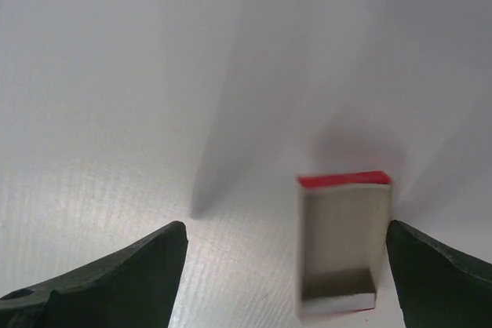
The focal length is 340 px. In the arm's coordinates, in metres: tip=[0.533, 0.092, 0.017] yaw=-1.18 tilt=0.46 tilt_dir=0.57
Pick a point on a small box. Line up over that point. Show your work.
Small box: pixel (346, 199)
Where the gripper would land: (286, 222)
Error right in the image ~ 0.025 m
Error up in the image ~ 0.016 m
Image right, in the arm's axes = (cos(yaw), sin(yaw)) = (cos(-1.18), sin(-1.18)) = (0.381, -0.925)
Image up, in the arm's axes = (-sin(yaw), cos(yaw)) = (0.925, 0.381)
Move = error right * image right + error up * image up = 0.025 * (0.381, -0.925) + 0.016 * (0.925, 0.381) = (0.024, -0.017) m
Goal = tip + move = (0.533, 0.092) + (0.024, -0.017) = (0.557, 0.075) m
Length of the move = sqrt(0.024**2 + (-0.017)**2) = 0.029 m
Lined up to begin with (within 0.02 m)? 0.029 >= 0.02, so no
